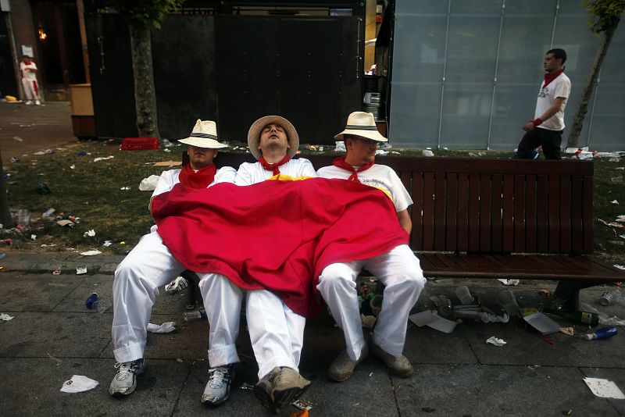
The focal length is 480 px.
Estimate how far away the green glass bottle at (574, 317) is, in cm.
331.1
